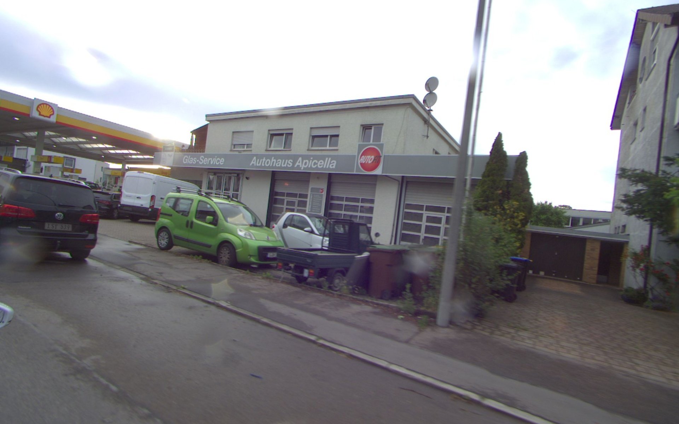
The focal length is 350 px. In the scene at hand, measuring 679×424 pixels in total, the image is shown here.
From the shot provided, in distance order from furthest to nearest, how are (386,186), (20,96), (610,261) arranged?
(20,96)
(610,261)
(386,186)

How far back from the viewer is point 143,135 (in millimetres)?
27534

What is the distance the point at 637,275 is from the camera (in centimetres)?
1422

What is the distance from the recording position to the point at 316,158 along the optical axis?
1846 cm

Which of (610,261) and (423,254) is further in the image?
(610,261)

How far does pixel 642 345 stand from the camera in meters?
6.10

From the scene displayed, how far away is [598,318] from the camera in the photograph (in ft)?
26.3

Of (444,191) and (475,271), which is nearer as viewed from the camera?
(475,271)

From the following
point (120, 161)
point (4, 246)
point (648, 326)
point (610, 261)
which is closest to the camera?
point (4, 246)

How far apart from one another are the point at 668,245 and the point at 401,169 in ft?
32.3

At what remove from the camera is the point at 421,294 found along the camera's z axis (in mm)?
7397

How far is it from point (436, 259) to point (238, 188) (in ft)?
74.1

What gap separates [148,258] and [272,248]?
3.06 meters

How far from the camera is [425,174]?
50.4ft

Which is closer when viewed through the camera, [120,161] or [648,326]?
[648,326]

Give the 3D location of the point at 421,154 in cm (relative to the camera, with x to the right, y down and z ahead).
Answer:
(428, -342, 1858)

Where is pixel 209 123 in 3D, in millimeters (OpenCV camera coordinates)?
(-9325, -6705, 24778)

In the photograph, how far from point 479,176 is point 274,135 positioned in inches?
509

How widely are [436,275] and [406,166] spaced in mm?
9975

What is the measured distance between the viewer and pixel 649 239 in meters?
13.1

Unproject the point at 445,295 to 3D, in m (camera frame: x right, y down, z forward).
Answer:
(1.65, 1.12, 5.51)

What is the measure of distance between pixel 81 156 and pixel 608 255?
5361cm

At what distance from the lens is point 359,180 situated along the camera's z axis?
18.3 m
